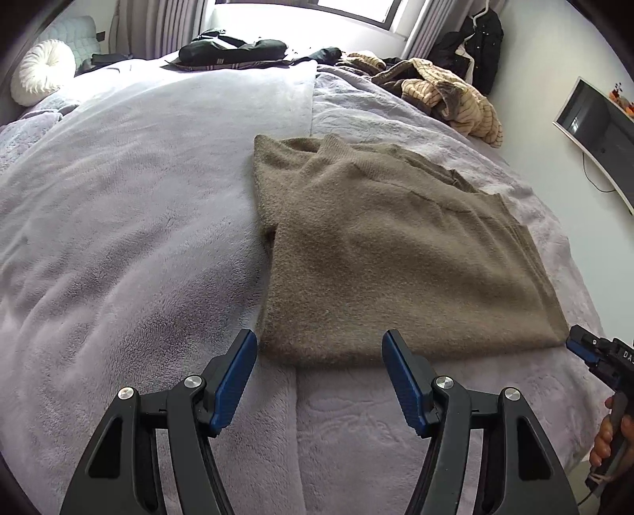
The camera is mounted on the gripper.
how far is the fuzzy olive-brown knit sweater at column 388, row 254 from pixel column 397, row 196 in real life
[cm] Format: JSON
Answer: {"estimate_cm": 7.8}
how far is pixel column 280, row 435 from the lilac plush bedspread at column 119, row 222 in real life
[cm] Format: JSON
Answer: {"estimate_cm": 19.3}
how far is pixel column 487, row 322 from pixel column 151, row 172 in real life
[cm] Format: JSON
Answer: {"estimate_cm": 35.2}
how far is pixel column 261, row 418 from pixel column 180, row 212 in real life
[cm] Format: JSON
Answer: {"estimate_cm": 16.5}
What depth does the camera see the fuzzy olive-brown knit sweater at column 388, row 254 at (cm)? Format: JSON
Answer: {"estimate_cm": 19.2}
From the camera, how far is pixel column 487, row 322 (cm)? Format: JSON
Answer: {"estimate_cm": 18.3}
